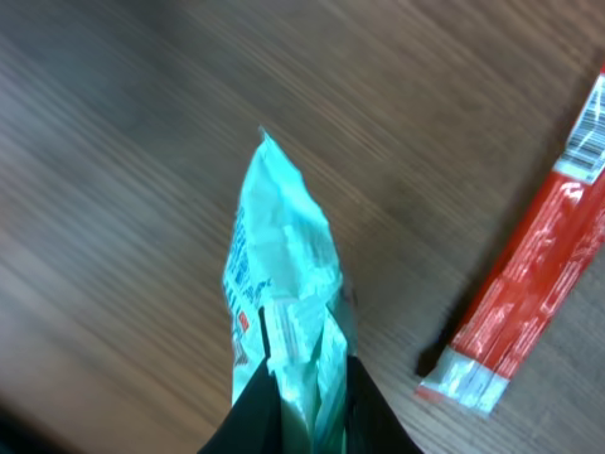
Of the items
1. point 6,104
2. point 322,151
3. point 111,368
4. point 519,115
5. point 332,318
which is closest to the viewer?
point 332,318

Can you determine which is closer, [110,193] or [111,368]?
[110,193]

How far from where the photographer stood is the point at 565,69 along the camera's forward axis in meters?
0.13

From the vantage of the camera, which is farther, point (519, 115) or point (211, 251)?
point (211, 251)

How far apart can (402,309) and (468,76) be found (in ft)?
0.32

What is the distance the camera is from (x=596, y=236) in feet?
0.46

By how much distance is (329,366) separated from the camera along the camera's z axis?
7.8 cm

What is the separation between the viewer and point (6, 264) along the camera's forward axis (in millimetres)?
227

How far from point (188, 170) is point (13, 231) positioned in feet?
0.37

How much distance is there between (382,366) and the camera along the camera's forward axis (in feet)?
0.63

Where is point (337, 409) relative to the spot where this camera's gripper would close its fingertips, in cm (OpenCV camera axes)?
(0.4, 0.0, -1.8)

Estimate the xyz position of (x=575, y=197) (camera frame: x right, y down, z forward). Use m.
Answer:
(0.095, -0.010, 0.139)

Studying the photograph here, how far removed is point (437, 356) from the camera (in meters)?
0.18

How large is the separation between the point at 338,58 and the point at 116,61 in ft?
0.31

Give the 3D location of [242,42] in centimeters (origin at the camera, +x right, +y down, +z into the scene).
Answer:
(-2.3, -7.1, 15.6)

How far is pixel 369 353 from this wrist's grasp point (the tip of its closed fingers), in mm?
103

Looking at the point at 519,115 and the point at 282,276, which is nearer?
the point at 282,276

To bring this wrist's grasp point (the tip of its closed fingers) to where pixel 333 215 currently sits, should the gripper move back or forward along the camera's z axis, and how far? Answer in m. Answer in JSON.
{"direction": "forward", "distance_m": 0.076}

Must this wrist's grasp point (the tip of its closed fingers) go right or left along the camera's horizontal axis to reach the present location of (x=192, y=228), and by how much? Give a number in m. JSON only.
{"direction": "left", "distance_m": 0.053}

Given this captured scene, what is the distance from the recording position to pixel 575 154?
0.450 ft

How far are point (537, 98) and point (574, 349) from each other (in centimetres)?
10.4

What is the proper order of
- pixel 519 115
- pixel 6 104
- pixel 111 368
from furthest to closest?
pixel 111 368
pixel 6 104
pixel 519 115

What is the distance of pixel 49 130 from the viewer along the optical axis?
191mm

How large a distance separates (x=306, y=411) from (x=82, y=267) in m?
0.18

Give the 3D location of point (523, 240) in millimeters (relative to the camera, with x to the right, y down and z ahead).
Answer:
(82, 5, 148)

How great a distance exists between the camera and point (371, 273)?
176 mm
